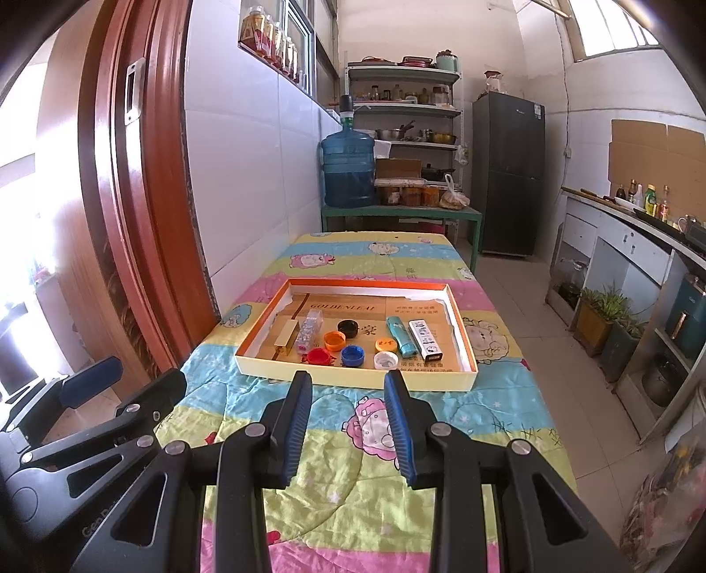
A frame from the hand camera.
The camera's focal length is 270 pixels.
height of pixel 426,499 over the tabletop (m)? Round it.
0.00
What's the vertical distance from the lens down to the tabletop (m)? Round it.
0.25
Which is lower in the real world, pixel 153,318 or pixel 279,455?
pixel 153,318
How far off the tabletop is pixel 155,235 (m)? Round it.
0.19
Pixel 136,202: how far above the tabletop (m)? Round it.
0.24
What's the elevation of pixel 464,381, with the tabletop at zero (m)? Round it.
0.02
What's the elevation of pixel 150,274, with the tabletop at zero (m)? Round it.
0.13
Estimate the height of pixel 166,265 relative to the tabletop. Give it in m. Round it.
0.14
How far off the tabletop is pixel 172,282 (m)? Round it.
0.11
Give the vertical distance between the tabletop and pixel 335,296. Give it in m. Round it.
0.00
